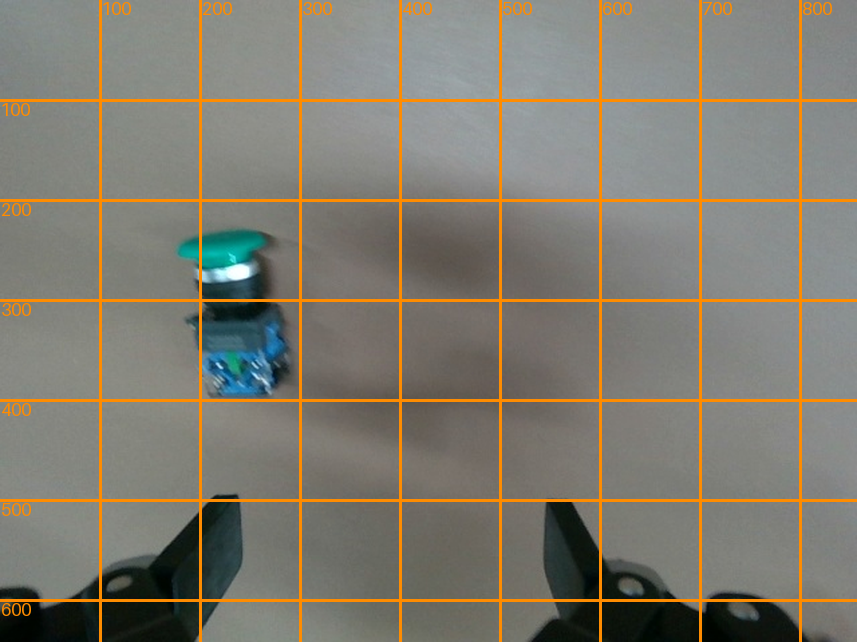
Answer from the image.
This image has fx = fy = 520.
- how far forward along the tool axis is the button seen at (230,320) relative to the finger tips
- 88 millimetres or so.
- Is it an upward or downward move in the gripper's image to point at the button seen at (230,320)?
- That's a move up.
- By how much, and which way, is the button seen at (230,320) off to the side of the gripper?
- It comes to 83 millimetres to the left.
